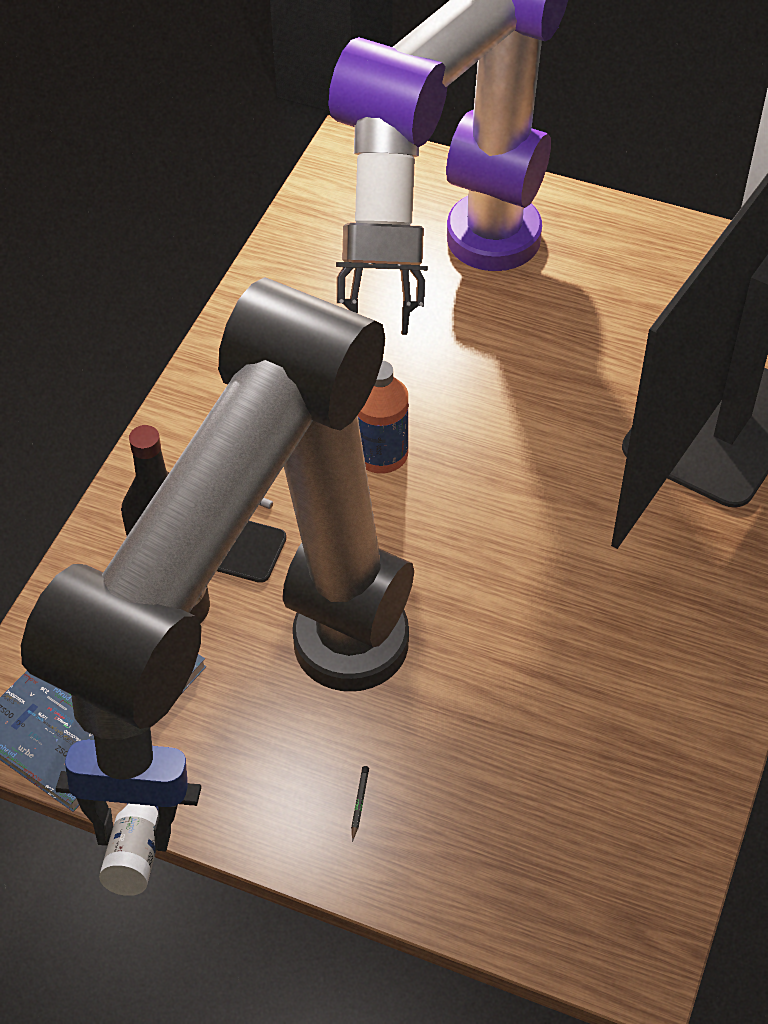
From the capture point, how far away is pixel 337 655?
1799 mm

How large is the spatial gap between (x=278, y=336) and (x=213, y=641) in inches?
23.25

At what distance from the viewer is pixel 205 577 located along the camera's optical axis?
1327mm

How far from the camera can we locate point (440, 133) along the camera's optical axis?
147.60 inches

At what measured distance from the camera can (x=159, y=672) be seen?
1289 mm

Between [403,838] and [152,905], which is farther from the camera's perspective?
[152,905]

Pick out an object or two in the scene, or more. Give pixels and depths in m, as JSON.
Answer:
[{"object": "monitor", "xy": [706, 379], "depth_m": 1.842}, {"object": "pencil", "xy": [359, 801], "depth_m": 1.724}]

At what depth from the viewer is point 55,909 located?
2.634m

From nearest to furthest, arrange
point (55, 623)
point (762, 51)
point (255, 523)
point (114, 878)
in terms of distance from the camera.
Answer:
point (55, 623) < point (114, 878) < point (255, 523) < point (762, 51)

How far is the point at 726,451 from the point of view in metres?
1.999

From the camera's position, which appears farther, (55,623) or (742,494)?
(742,494)

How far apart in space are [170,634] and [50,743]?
535 millimetres

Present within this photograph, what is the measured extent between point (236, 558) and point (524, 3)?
716 millimetres

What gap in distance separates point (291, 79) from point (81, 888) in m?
1.954

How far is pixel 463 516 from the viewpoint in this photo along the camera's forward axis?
6.415 ft

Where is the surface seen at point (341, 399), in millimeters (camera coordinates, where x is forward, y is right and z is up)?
(1364, -35, 93)

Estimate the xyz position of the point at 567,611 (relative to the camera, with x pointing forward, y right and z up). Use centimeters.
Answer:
(187.4, 20.7, -11.2)

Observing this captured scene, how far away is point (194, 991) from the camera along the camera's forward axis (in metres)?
2.552
